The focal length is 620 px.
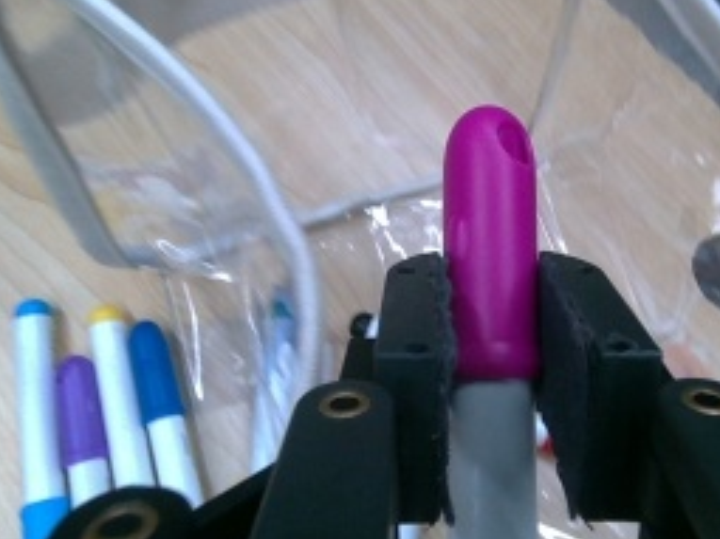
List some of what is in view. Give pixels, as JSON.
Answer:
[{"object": "magenta cap", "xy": [489, 246]}, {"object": "clear plastic pouch", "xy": [168, 145]}]

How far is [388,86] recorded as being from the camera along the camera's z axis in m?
0.36

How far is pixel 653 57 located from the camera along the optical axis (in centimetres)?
37.2

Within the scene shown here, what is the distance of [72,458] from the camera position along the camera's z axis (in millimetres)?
267

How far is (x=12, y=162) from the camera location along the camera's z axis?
337 millimetres

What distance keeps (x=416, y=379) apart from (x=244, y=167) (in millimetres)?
54

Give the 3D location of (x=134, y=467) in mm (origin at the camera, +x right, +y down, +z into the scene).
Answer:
(-91, 81, 265)

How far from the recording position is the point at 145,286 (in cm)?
31.1

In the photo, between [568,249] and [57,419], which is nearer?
[57,419]

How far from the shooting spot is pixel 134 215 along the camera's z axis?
32.5cm

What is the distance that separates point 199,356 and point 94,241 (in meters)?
0.10

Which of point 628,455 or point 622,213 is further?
point 622,213

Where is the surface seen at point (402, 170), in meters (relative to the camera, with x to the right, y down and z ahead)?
(0.024, -0.054, 0.337)

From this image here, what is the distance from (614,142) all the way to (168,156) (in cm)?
25.1

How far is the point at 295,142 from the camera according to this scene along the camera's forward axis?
0.34m

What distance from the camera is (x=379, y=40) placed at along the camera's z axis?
0.37m

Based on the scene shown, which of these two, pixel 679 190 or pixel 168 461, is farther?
pixel 679 190
